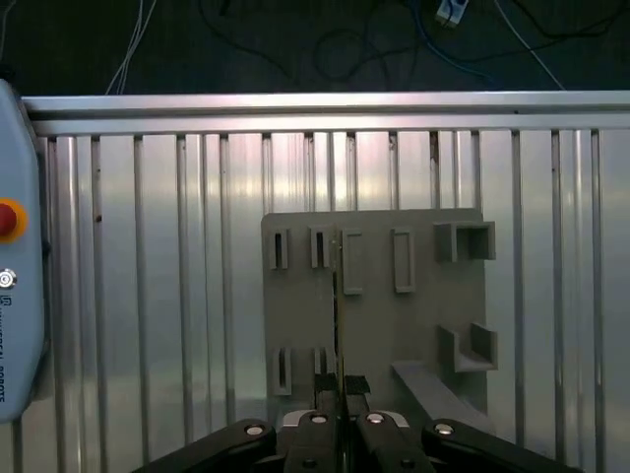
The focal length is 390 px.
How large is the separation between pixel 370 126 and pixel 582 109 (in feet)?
0.68

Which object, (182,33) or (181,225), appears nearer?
(181,225)

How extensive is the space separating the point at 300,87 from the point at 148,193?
0.93m

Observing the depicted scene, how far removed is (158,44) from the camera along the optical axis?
46.31 inches

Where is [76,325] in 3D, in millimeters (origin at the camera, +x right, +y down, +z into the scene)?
(-221, 78, 360)

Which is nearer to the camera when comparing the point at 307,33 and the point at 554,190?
the point at 554,190

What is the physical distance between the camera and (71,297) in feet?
1.18

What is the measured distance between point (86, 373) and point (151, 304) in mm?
89

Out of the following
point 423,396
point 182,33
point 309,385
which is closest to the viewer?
point 423,396

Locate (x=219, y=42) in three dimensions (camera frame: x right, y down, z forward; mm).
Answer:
(-286, -605, 1176)

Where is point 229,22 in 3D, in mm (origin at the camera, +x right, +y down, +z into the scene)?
(-254, -668, 1176)

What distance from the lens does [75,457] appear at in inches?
14.21

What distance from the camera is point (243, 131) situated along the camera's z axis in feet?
1.21

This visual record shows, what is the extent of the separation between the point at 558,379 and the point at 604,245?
137 millimetres

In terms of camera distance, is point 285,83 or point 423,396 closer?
point 423,396

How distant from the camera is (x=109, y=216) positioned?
0.36 m

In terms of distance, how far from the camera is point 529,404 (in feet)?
1.22

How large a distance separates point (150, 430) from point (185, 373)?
6.2cm

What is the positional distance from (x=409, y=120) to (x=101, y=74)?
1.16 meters

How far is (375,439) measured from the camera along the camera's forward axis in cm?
9.9

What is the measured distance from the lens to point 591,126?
37.3 cm

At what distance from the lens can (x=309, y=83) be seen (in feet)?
3.88

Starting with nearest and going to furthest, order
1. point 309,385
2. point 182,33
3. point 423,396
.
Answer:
point 423,396 → point 309,385 → point 182,33
